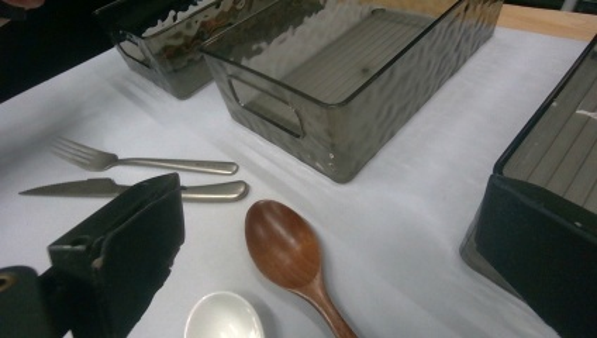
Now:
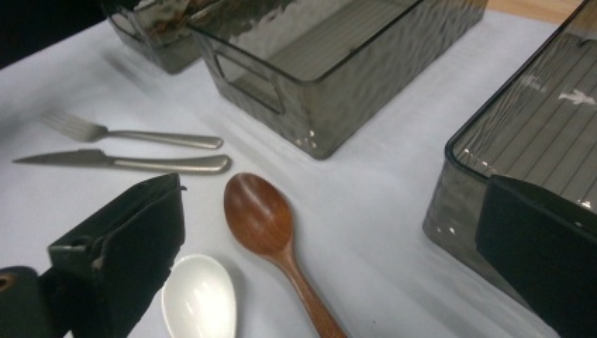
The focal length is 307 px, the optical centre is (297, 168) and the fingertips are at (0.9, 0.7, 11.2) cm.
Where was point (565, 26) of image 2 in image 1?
[592, 44]
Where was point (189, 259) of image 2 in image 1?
[212, 297]
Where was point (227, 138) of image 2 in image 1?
[242, 163]
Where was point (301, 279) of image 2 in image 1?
[335, 315]
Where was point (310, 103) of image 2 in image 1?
[334, 126]
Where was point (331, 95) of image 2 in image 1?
[356, 116]
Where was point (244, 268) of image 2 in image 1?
[271, 304]
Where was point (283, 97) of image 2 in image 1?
[304, 120]
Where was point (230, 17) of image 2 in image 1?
[242, 41]
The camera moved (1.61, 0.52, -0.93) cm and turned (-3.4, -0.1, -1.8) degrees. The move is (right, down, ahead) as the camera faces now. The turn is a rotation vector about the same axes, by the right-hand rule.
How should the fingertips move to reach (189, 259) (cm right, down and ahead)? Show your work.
Same point in image 1: (212, 297)
Lens distortion: small
Without the rotation = (212, 297) rotated by (3.4, 0.1, 1.8) degrees = (211, 273)
Parallax in x = 211 - 189 = 22 px
Pixels from centre = 211 - 297 = -86 px
Depth = (focal length * move right - pixels from centre * move ahead) / parallax = (307 * 1.61 - (-86) * (-0.93)) / 22 = (494.27 - 79.98) / 22 = 414.29 / 22 = 18.8 cm
Right of the camera = (x - centre x) * depth / focal length = (189 - 297) * 18.8 / 307 = -6.6 cm
Down from the camera = (y - centre y) * depth / focal length = (259 - 168) * 18.8 / 307 = 5.6 cm
Offset = (right, down, depth) - fingertips = (-6.6, 5.6, 18.8) - (0.9, 0.7, 11.2) = (-7.5, 4.9, 7.6) cm
Would closing now pinch that exact spot? no
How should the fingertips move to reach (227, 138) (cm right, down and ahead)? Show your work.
Same point in image 1: (242, 163)
Lens distortion: small
Without the rotation = (242, 163) rotated by (3.4, 0.1, 1.8) degrees = (243, 143)
Parallax in x = 243 - 227 = 16 px
Pixels from centre = 243 - 297 = -54 px
Depth = (focal length * move right - pixels from centre * move ahead) / parallax = (307 * 1.61 - (-54) * (-0.93)) / 16 = (494.27 - 50.22) / 16 = 444.05 / 16 = 27.8 cm
Right of the camera = (x - centre x) * depth / focal length = (227 - 297) * 27.8 / 307 = -6.3 cm
Down from the camera = (y - centre y) * depth / focal length = (138 - 168) * 27.8 / 307 = -2.7 cm
Offset = (right, down, depth) - fingertips = (-6.3, -2.7, 27.8) - (0.9, 0.7, 11.2) = (-7.2, -3.4, 16.6) cm
Would closing now pinch that exact spot? no
